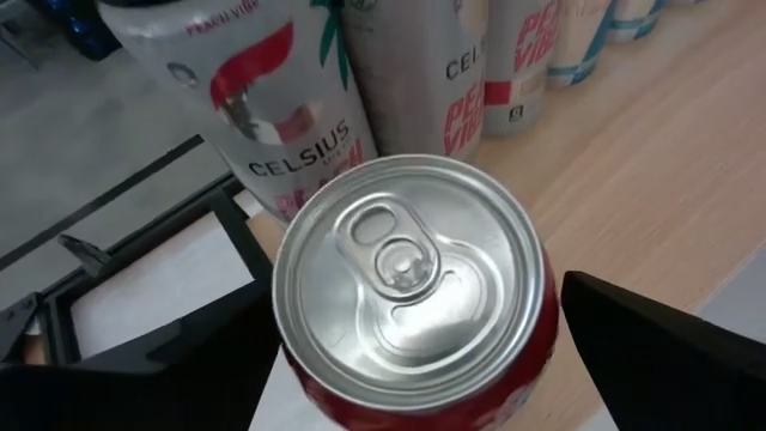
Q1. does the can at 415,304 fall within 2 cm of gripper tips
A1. No.

